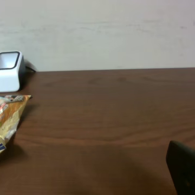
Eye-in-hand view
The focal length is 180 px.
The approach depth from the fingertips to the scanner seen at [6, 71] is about 402 mm.
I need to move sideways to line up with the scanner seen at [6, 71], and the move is 187 mm left.
